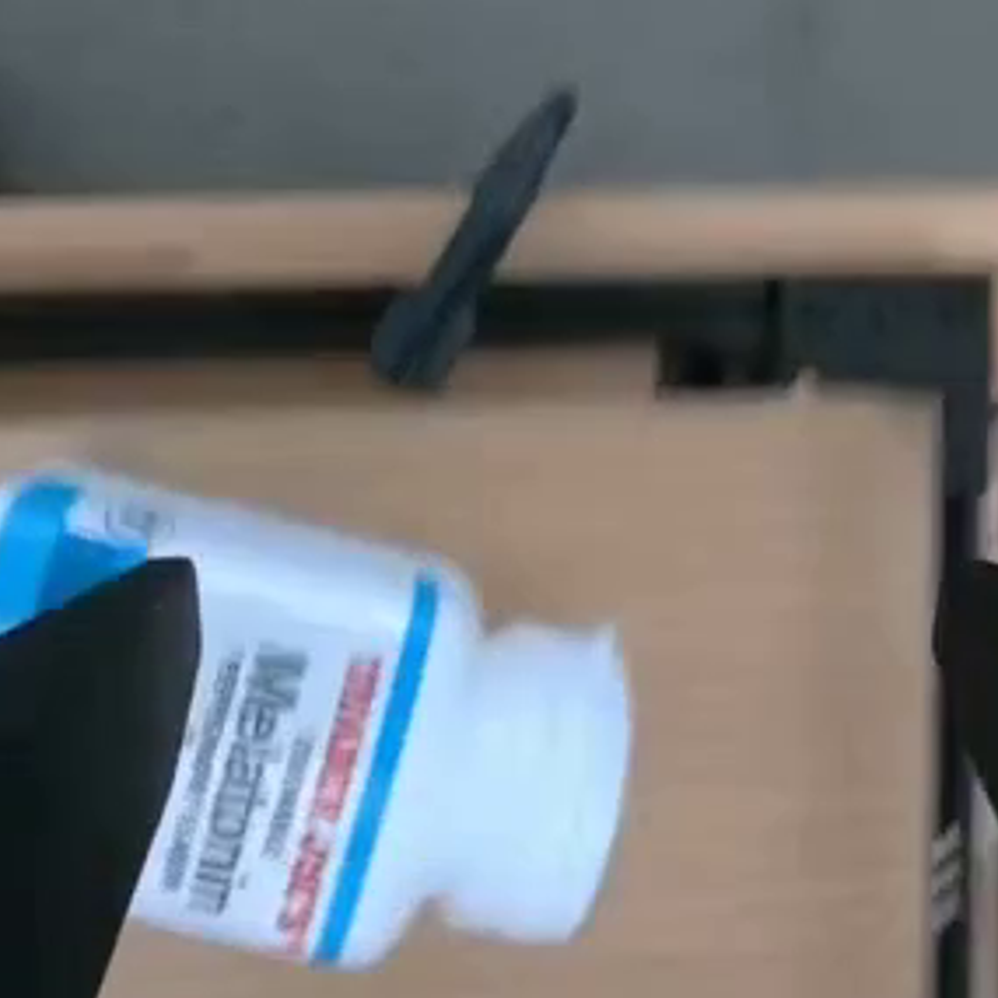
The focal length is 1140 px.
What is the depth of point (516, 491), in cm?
17.4
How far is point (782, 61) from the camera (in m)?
1.161
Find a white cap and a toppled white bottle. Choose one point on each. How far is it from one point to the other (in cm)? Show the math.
White cap: at (541, 768), depth ≈ 14.3 cm
Toppled white bottle: at (407, 744), depth ≈ 13.3 cm
Gap across the image ≈ 1.7 cm
Depth gap = 14.3 − 13.3 = 1.0 cm
Straight-line distance = √(gap across the image² + depth gap²) = √(1.7² + 1.0²) = 2.0 cm
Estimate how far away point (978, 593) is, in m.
0.100
